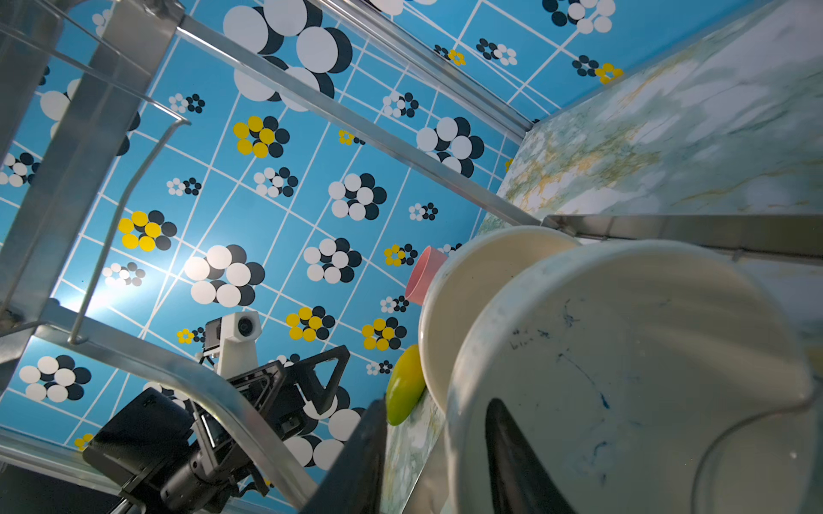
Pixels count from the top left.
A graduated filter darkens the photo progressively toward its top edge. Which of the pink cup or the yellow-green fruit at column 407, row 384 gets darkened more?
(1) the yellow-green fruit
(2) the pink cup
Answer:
(2) the pink cup
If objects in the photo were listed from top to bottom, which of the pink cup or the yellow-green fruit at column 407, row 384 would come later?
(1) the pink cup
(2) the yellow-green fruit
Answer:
(2) the yellow-green fruit
